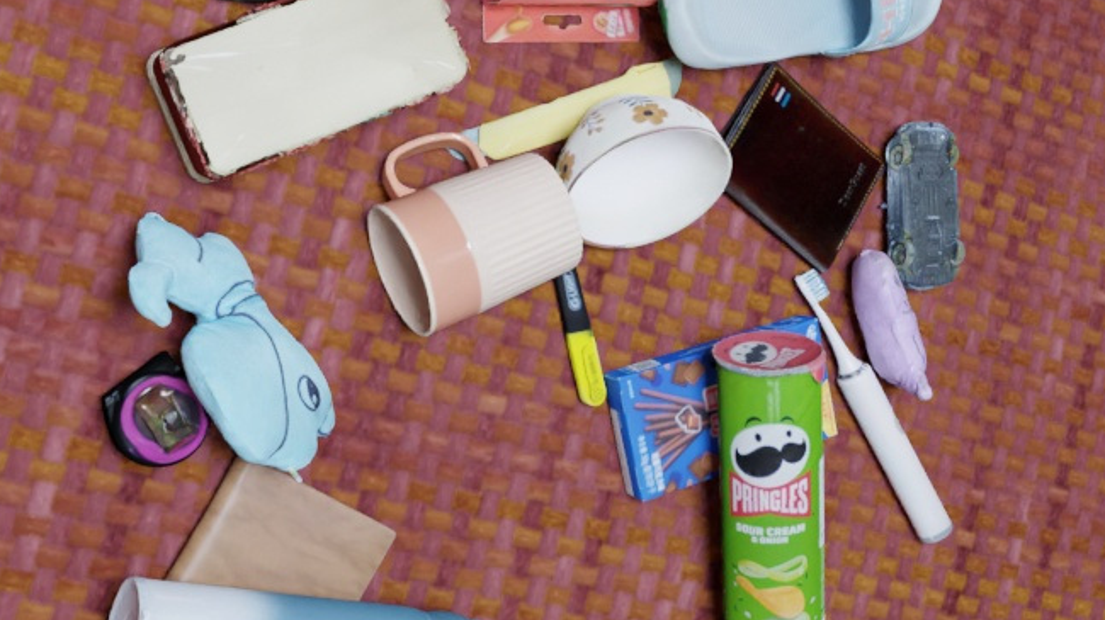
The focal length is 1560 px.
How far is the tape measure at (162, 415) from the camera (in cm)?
88.4
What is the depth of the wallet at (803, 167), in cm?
108.3
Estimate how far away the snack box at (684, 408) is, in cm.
104.9
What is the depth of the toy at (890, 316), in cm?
108.4
